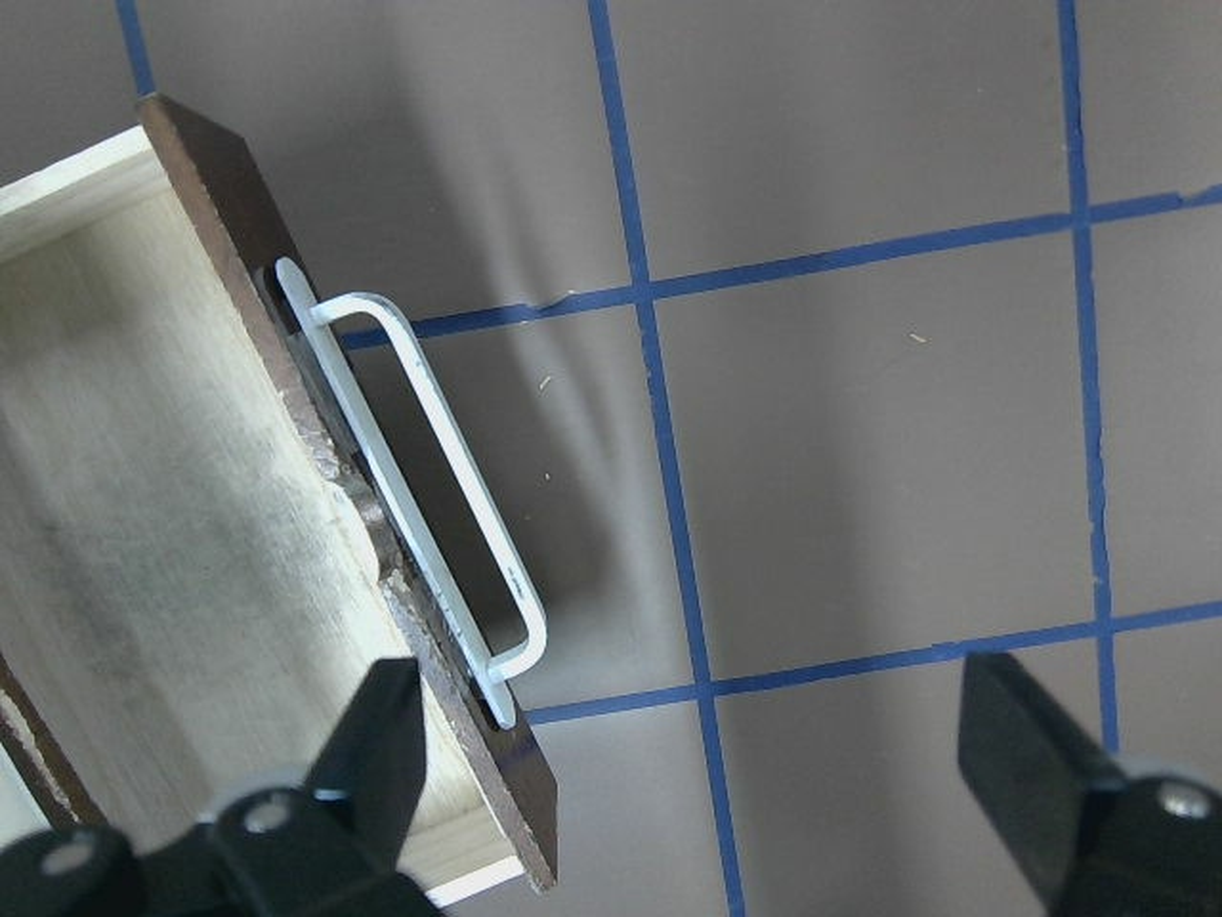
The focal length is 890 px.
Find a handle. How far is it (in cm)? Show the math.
Pixel: (316, 316)
Endpoints: (342, 297), (521, 671)
Size in pixels = sqrt((521 - 342)^2 + (671 - 297)^2) = 415 px
Real size ≈ 16.2 cm
Distance from the camera = focal length * real size / size in pixels = 890 * 16.2 / 415 = 34.7 cm
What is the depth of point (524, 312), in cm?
48.6
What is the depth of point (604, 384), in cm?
49.4
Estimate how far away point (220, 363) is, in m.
0.370
